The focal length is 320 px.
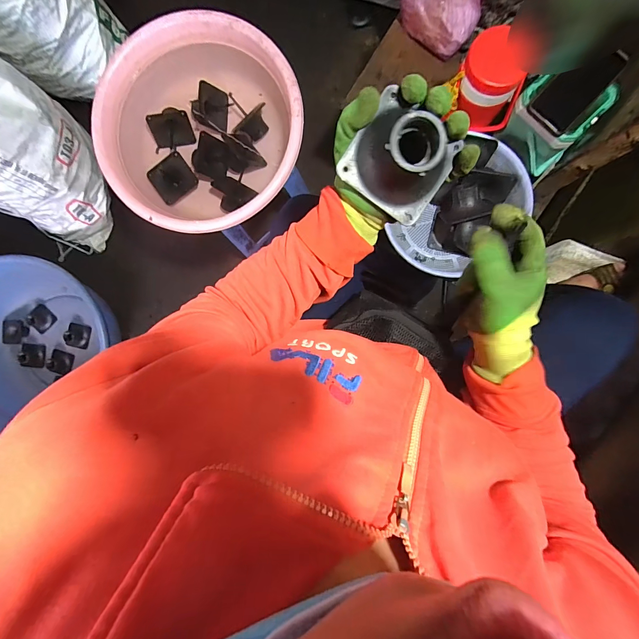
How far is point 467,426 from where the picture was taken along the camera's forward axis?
0.853 feet

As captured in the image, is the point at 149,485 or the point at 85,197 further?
the point at 85,197

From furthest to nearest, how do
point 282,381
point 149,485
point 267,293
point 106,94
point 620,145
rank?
point 106,94, point 620,145, point 267,293, point 282,381, point 149,485

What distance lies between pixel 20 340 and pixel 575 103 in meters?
1.877

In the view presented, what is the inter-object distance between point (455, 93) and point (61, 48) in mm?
1212

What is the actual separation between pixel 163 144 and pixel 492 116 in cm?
70.6

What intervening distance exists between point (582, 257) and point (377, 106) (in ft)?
2.585

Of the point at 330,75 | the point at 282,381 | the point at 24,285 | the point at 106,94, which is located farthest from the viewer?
the point at 330,75

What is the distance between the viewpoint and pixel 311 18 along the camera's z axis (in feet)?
4.175

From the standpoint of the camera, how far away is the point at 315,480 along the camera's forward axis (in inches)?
6.48

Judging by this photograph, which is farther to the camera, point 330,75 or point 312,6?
point 330,75

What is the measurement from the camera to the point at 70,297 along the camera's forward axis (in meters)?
1.249

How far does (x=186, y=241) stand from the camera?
1271 millimetres

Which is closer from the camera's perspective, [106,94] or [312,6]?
[106,94]

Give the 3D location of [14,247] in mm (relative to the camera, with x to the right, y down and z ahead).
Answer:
(-1533, -360, 1603)

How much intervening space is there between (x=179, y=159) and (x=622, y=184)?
110.3 cm

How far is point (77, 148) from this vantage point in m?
1.026

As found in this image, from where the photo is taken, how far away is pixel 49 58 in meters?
1.006

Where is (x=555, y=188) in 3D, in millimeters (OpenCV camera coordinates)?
(800, -445, 1083)

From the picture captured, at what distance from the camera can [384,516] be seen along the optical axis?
0.559ft

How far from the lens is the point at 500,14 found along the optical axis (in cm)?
65.9

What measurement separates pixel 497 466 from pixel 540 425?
0.401 ft

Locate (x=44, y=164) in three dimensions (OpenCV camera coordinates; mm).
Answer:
(-807, -455, 934)
